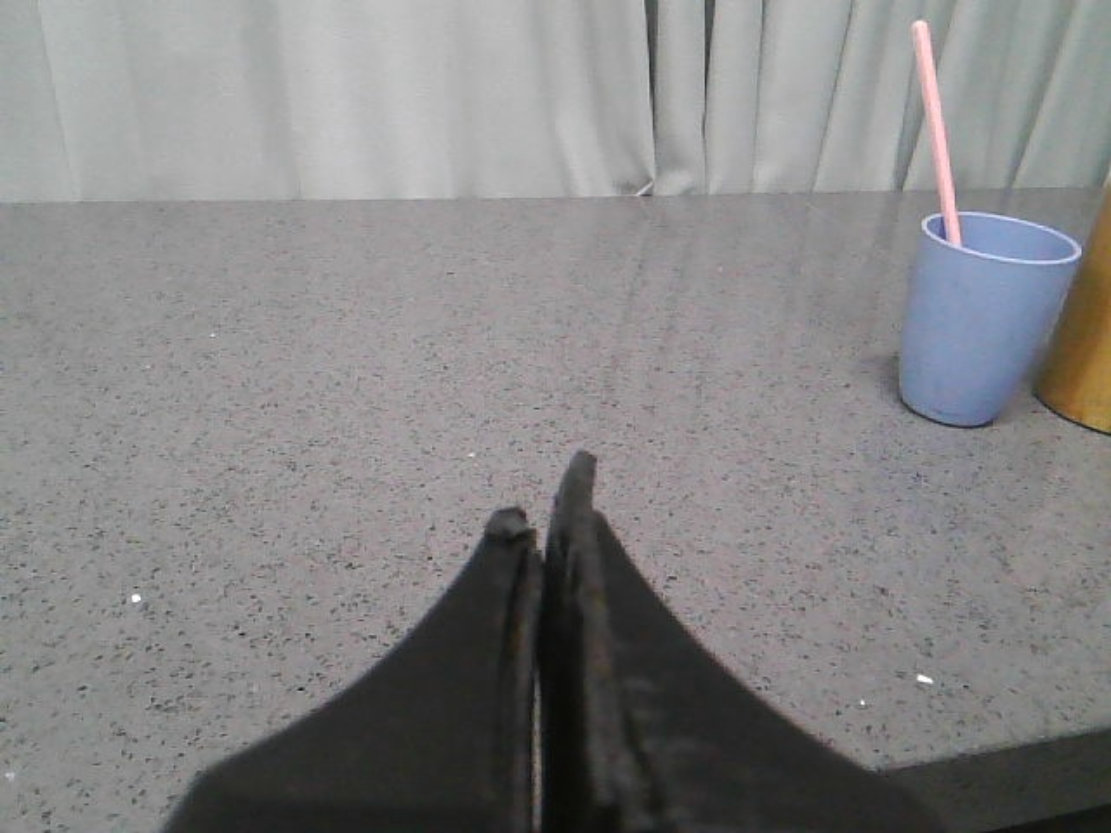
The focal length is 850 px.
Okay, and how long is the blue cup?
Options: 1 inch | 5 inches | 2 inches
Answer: 5 inches
